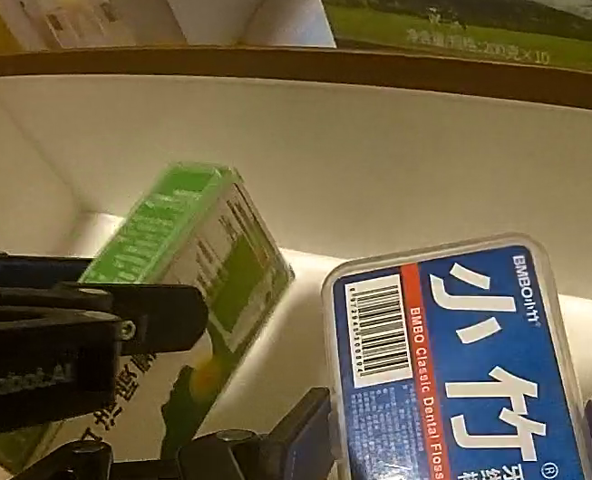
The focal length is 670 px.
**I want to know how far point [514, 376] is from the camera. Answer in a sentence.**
Point [514, 376] appears at a camera distance of 12.1 cm.

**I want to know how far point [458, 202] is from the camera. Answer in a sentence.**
Point [458, 202] appears at a camera distance of 22.3 cm.

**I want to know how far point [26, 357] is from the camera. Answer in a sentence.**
Point [26, 357] appears at a camera distance of 11.9 cm.

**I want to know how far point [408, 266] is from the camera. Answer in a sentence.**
Point [408, 266] appears at a camera distance of 14.0 cm.

